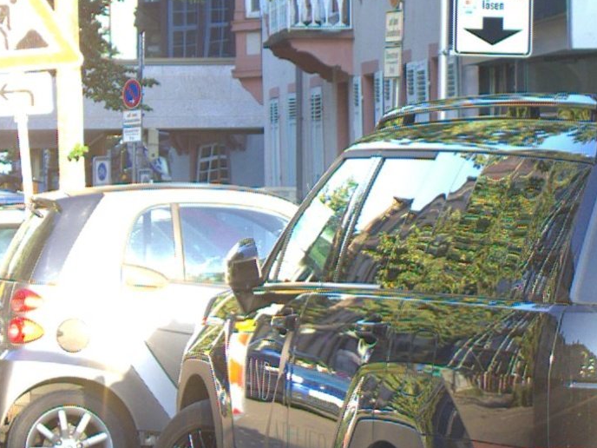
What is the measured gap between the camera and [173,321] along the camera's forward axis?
1420cm

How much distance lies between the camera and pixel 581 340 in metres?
7.19

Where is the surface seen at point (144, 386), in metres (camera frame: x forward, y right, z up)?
(14.13, -0.73, -0.77)

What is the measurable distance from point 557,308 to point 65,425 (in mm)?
7029

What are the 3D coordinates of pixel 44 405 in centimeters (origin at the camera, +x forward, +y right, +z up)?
(1427, -122, -87)

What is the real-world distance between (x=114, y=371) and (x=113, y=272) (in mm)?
476

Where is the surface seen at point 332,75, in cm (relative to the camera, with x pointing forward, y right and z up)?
(4572, 52, 226)

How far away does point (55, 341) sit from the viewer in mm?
14095

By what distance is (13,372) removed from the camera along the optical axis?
595 inches

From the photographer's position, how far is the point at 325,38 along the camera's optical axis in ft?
134

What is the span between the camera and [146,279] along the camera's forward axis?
556 inches

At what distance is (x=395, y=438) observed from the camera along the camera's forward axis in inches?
330

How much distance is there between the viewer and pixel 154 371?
556 inches

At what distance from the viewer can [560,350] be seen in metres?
7.20
